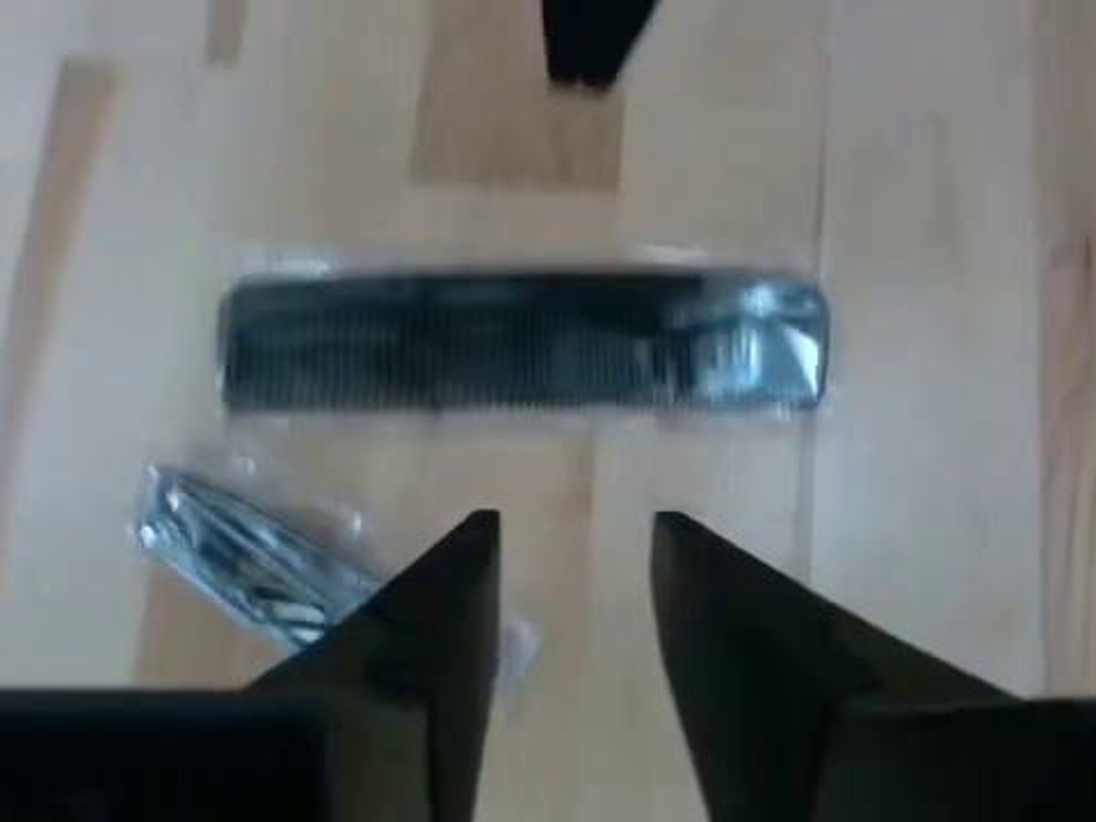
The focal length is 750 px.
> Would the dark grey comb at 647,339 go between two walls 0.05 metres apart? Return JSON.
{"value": true}
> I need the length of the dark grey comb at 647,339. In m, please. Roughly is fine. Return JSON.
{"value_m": 0.13}
